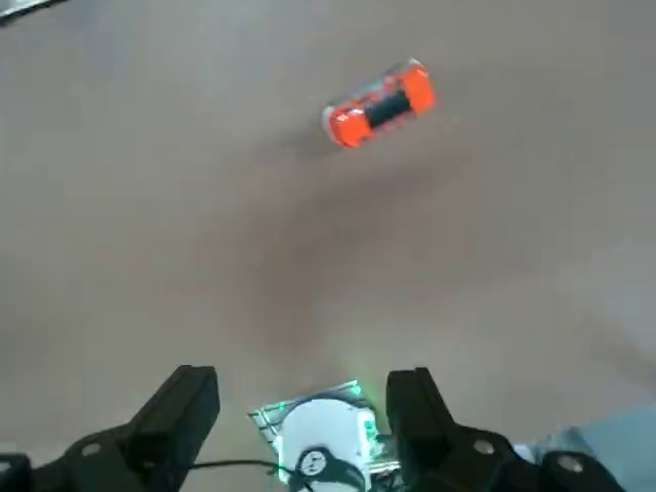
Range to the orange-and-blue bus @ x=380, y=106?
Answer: Roughly 42.2 centimetres.
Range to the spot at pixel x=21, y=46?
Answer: Roughly 41.8 centimetres.
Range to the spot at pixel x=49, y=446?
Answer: Roughly 69.8 centimetres.
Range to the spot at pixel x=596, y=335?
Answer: Roughly 66.0 centimetres.
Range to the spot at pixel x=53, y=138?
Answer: Roughly 46.2 centimetres.
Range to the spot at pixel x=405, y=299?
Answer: Roughly 60.0 centimetres.
